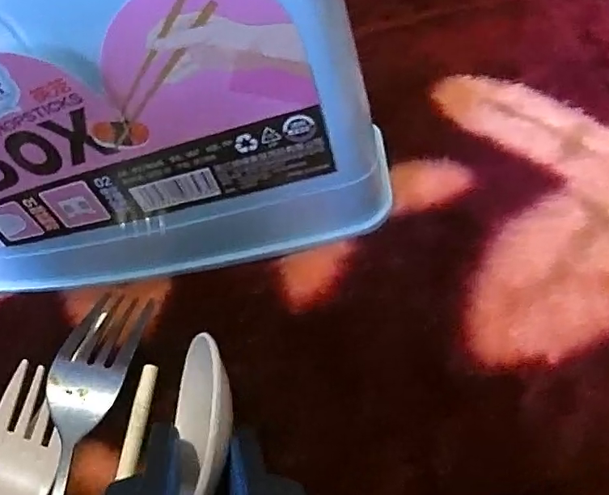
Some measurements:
1. distance from camera to the light grey plastic spoon at column 205, row 391? Tell me briefly.
Depth: 4.5 inches.
2. Which has the lower depth value, the spot at pixel column 30, row 37 or the spot at pixel column 408, row 116? Tell me briefly.
Should be the spot at pixel column 30, row 37.
3. Which sits further from the lens, the spot at pixel column 302, row 413 or the spot at pixel column 532, row 211? Answer in a sentence.
The spot at pixel column 532, row 211, it's more distant.
